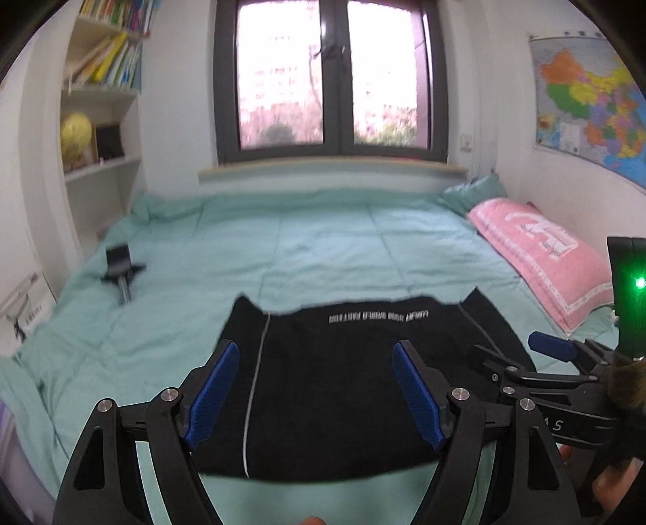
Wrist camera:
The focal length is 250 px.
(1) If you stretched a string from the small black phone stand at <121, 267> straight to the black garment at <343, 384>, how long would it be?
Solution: roughly 73.5cm
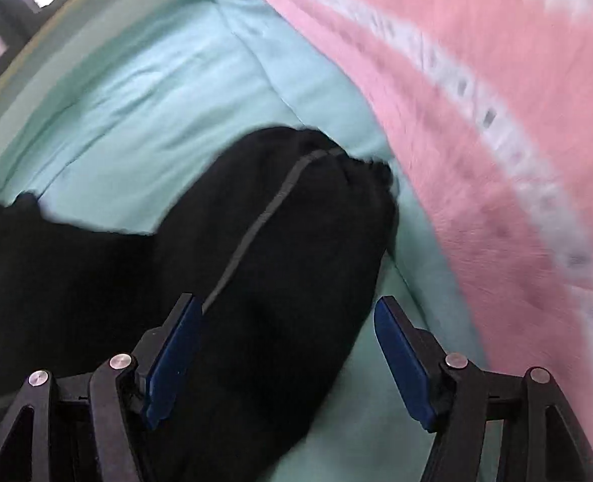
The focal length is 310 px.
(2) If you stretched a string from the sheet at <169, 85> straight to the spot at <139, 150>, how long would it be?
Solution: roughly 10.5cm
